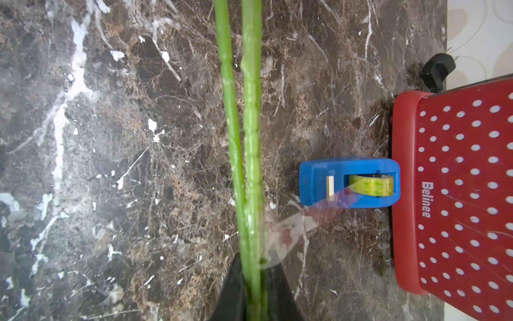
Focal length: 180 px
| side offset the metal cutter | 0.077 meters to the right |
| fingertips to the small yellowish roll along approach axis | 0.100 meters |
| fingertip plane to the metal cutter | 0.096 meters |
